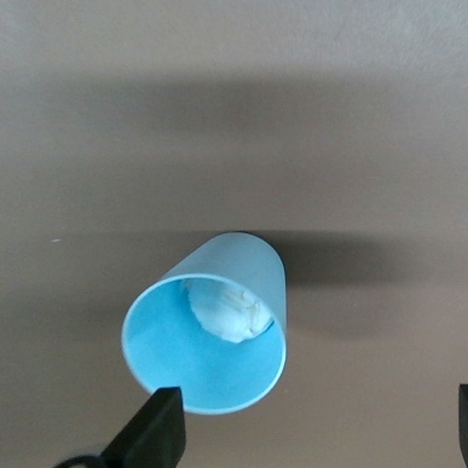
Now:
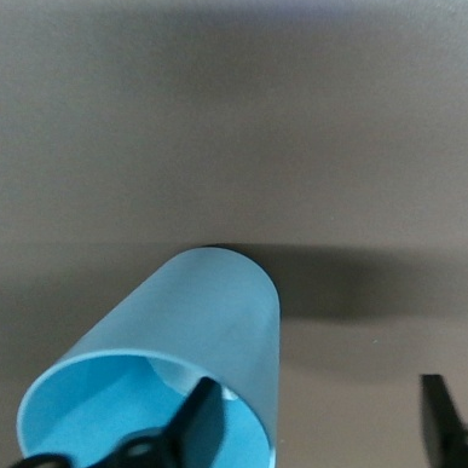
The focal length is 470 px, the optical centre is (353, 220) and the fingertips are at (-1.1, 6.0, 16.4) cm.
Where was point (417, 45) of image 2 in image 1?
[379, 96]
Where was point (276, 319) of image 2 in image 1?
[283, 281]
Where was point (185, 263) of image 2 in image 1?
[220, 240]
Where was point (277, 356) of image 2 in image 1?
[285, 304]
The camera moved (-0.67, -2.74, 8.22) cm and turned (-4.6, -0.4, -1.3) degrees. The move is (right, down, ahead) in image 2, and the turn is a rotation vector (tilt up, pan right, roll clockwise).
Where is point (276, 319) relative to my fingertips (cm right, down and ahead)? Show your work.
Same point in image 1: (283, 281)
Lens distortion: small
Corrected for the turn = (283, 281) rotated by (4.6, 0.4, 1.3) degrees = (286, 241)
Shift in y = 241 − 319 = -78 px
Pixels from centre = 241 − 220 = 21 px
Depth = (focal length × move down − pixels from centre × move ahead) / shift = (470 × (-2.74) − 21 × 8.22) / (-78) = (-1287.8 − 172.62) / (-78) = -1460.42 / (-78) = 18.7 cm
Right of the camera = (x − centre x) × depth / focal length = (276 − 353) × 18.7 / 470 = -3.1 cm
Down from the camera = (y − centre y) × depth / focal length = (319 − 220) × 18.7 / 470 = 3.9 cm
From the fingertips = (right, down, depth) − fingertips = (-3.1, 3.9, 18.7) − (-1.1, 6.0, 16.4) = (-2.0, -2.1, 2.3) cm
Would closing now pinch that exact spot? no
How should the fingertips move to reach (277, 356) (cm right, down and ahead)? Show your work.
Same point in image 1: (285, 304)
Lens distortion: small
Corrected for the turn = (285, 304) rotated by (4.6, 0.4, 1.3) degrees = (288, 264)
Shift in y = 264 − 356 = -92 px
Pixels from centre = 264 − 220 = 44 px
Depth = (focal length × move down − pixels from centre × move ahead) / shift = (470 × (-2.74) − 44 × 8.22) / (-92) = (-1287.8 − 361.68) / (-92) = -1649.48 / (-92) = 17.9 cm
Right of the camera = (x − centre x) × depth / focal length = (277 − 353) × 17.9 / 470 = -2.9 cm
Down from the camera = (y − centre y) × depth / focal length = (356 − 220) × 17.9 / 470 = 5.2 cm
From the fingertips = (right, down, depth) − fingertips = (-2.9, 5.2, 17.9) − (-1.1, 6.0, 16.4) = (-1.8, -0.8, 1.5) cm
Would closing now pinch that exact spot? no
